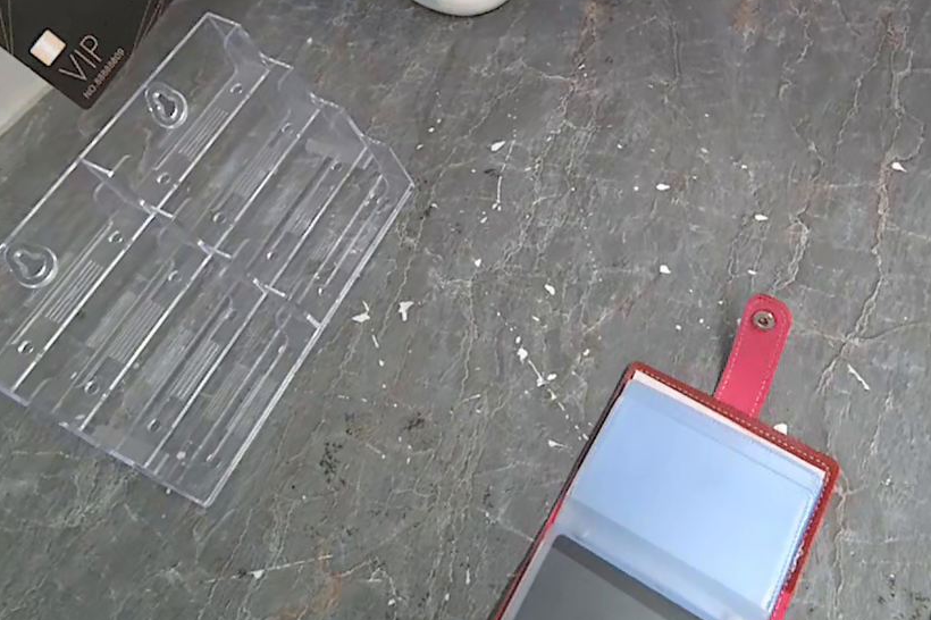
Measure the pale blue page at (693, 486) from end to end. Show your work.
Real span ≈ 9.5 cm
Edges: (598, 435), (797, 542)
Span in pixels = √((797 − 598)² + (542 − 435)²) = 226 px
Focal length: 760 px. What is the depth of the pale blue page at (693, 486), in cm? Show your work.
Distance from the camera = focal length × real span / span in pixels = 760 × 9.5 / 226 = 31.9 cm
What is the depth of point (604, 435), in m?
0.356
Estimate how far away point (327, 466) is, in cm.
37.9
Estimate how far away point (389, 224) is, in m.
0.447
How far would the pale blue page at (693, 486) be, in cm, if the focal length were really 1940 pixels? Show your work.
Distance from the camera = focal length × real span / span in pixels = 1940 × 9.5 / 226 = 81.5 cm
